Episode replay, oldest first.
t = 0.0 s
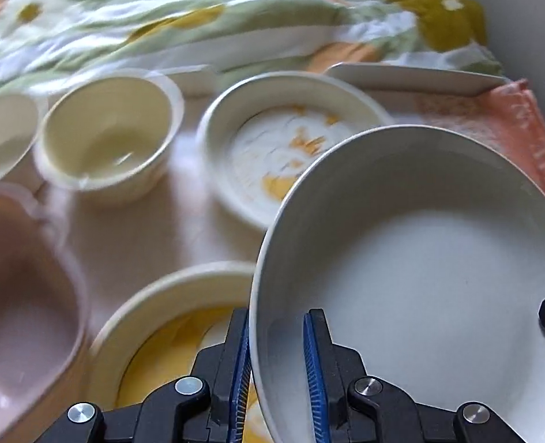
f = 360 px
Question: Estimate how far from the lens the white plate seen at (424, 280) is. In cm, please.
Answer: About 14.3 cm.

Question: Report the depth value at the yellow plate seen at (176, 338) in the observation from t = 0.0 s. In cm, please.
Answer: About 21.8 cm.

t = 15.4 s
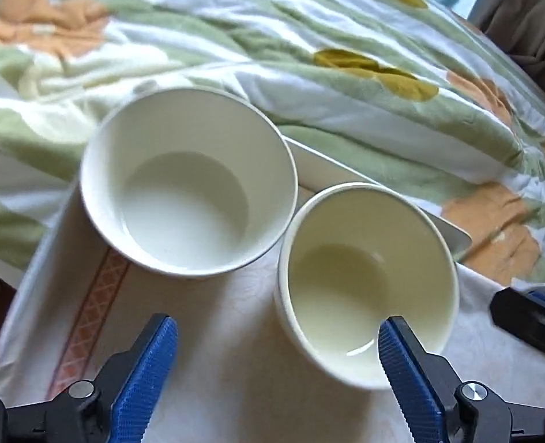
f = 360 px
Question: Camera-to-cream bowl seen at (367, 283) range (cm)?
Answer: About 22.8 cm.

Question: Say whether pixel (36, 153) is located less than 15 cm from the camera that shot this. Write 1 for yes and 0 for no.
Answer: 0

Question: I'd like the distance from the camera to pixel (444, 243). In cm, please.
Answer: About 20.1 cm.

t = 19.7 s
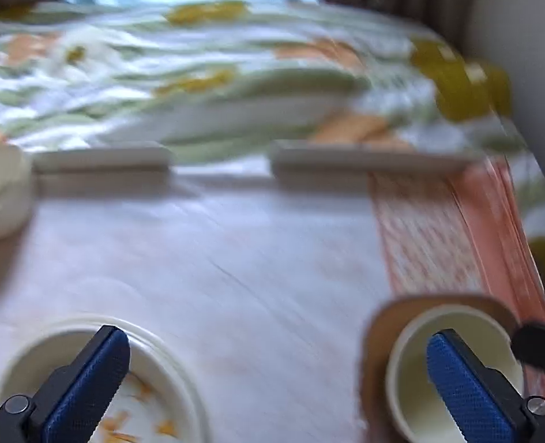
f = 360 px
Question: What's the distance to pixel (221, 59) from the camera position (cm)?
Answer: About 82.9 cm.

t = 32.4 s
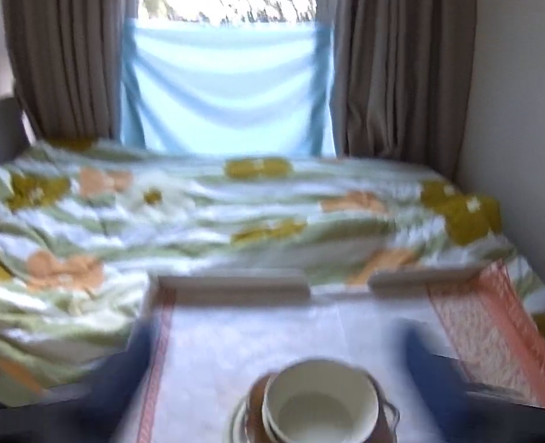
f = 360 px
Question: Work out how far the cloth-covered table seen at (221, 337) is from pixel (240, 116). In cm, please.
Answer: About 132.7 cm.

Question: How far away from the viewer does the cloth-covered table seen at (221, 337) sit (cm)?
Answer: About 50.6 cm.

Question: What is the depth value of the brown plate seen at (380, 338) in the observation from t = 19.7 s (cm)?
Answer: About 22.3 cm.

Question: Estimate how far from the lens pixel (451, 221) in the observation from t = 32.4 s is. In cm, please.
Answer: About 102.3 cm.

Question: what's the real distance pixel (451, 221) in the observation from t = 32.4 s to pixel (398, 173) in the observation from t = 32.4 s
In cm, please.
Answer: About 43.8 cm.

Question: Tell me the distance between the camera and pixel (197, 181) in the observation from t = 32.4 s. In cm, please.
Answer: About 125.8 cm.

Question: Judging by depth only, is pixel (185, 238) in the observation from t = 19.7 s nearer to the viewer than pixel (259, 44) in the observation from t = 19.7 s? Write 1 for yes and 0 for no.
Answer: 1

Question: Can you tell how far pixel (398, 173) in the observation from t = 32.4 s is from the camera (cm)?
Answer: About 141.1 cm.

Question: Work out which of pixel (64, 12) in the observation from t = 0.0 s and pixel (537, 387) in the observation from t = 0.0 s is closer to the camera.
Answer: Pixel (537, 387) in the observation from t = 0.0 s.

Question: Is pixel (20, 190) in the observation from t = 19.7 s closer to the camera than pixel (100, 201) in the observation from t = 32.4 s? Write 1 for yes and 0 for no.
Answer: 1

